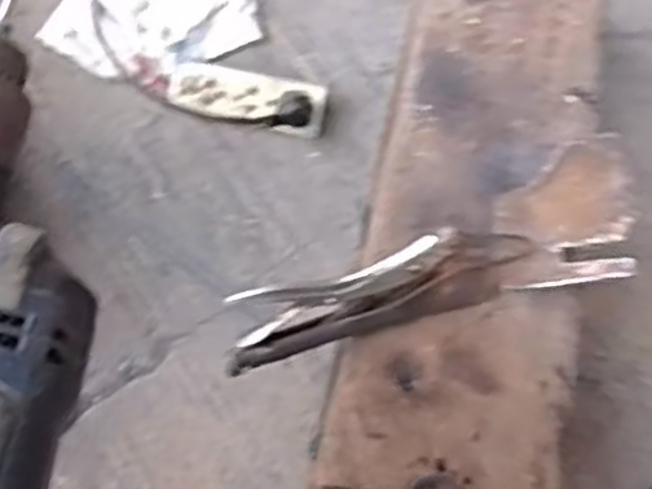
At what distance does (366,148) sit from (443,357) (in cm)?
30.9

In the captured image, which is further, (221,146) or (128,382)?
(221,146)

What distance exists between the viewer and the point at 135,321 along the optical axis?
2.457 ft

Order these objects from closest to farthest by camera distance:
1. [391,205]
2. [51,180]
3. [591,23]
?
1. [391,205]
2. [591,23]
3. [51,180]

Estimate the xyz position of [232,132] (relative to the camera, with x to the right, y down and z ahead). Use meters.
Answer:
(-0.088, -0.105, 0.809)

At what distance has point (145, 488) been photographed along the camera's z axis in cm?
69.4

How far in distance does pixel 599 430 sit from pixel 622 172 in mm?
246

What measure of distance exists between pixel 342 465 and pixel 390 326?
3.81 inches

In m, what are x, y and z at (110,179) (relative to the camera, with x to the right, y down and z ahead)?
(-0.202, -0.061, 0.805)

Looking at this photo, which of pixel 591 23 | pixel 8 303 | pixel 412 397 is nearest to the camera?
pixel 8 303

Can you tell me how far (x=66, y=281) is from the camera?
0.923 feet

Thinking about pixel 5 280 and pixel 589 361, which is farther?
pixel 589 361

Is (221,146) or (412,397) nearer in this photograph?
(412,397)

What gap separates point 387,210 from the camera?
0.635m

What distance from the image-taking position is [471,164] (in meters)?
0.646

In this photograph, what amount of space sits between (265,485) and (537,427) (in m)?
0.242

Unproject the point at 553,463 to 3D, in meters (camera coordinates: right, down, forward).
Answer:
(0.148, 0.143, 0.566)

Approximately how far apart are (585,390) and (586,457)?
2.26 inches

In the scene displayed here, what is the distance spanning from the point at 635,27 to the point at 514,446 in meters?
0.541

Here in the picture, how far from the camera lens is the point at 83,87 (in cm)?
83.0

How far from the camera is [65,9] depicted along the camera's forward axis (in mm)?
854

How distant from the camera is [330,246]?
771 mm

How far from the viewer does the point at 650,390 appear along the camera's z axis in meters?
0.756
